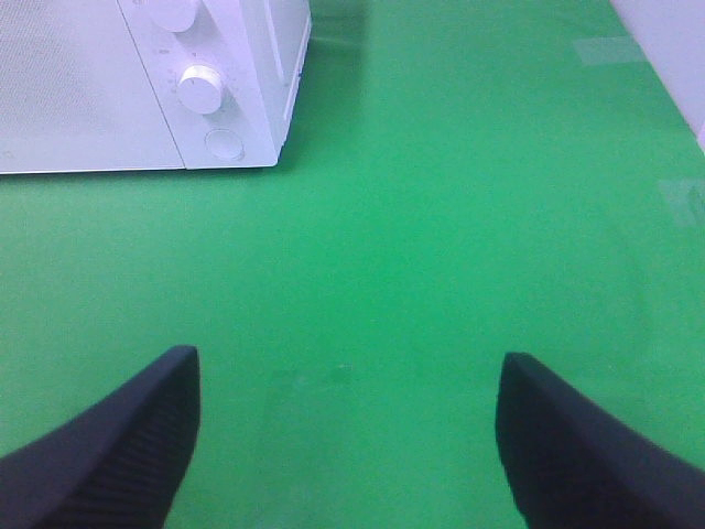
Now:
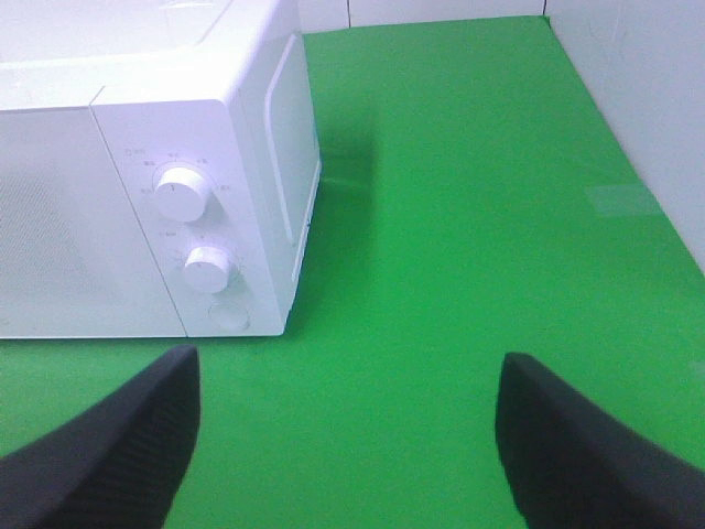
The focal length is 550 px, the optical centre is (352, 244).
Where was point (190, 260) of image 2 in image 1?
[183, 78]
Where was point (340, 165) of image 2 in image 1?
[331, 25]
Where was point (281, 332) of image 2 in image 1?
[274, 163]
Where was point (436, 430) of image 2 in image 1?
[419, 242]
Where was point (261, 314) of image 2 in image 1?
[255, 143]
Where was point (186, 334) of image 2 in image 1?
[184, 165]
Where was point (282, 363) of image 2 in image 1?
[276, 193]
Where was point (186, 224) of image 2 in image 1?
[179, 38]
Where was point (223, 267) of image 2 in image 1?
[215, 84]
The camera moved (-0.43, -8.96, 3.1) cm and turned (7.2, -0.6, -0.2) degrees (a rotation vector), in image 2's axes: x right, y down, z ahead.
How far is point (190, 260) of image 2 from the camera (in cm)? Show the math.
Match in image 1: (183, 78)
Lens distortion: small
Without the rotation = (183, 78) rotated by (-7.2, 0.6, 0.2) degrees = (195, 151)
Disparity in y = 151 - 260 = -109 px
Pixels from centre = 151 - 244 = -93 px
Depth = (focal length · move down - pixels from centre · move ahead) / disparity = (550 · (-8.96) - (-93) · 3.1) / (-109) = (-4928 - (-288.3)) / (-109) = -4639.7 / (-109) = 42.6 cm
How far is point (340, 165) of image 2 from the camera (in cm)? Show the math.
Match in image 1: (331, 25)
Lens distortion: small
Without the rotation = (331, 25) rotated by (-7.2, 0.6, 0.2) degrees = (338, 102)
Disparity in y = 102 - 165 = -63 px
Pixels from centre = 102 - 244 = -142 px
Depth = (focal length · move down - pixels from centre · move ahead) / disparity = (550 · (-8.96) - (-142) · 3.1) / (-63) = (-4928 - (-440.2)) / (-63) = -4487.8 / (-63) = 71.2 cm
